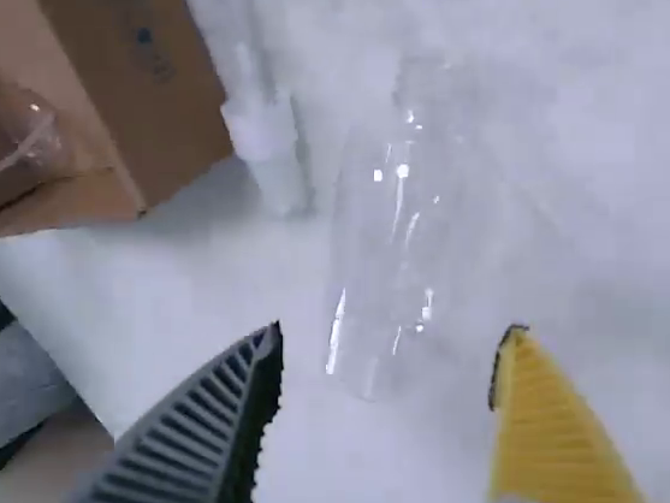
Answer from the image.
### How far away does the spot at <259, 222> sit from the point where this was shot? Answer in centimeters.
24.2 cm.

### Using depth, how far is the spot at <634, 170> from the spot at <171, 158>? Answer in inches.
5.7 in.

